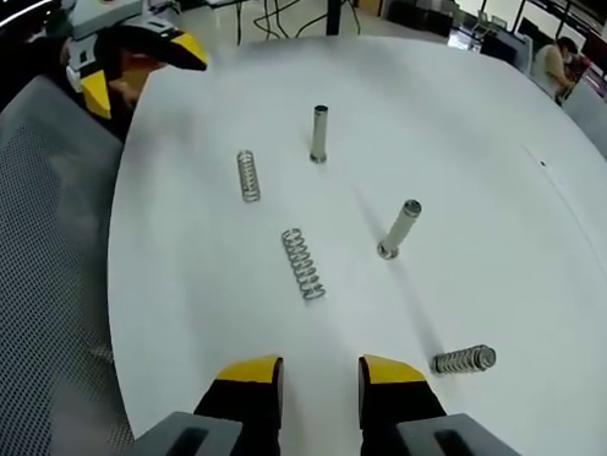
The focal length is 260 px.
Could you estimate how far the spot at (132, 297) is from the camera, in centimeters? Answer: Estimated at 16.9 centimeters.
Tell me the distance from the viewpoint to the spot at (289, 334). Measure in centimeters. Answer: It's 15.9 centimeters away.
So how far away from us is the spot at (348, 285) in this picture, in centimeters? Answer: It's about 17.8 centimeters away.
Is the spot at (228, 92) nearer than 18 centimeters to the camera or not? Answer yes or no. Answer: no
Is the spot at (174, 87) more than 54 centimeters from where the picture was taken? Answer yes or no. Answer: no
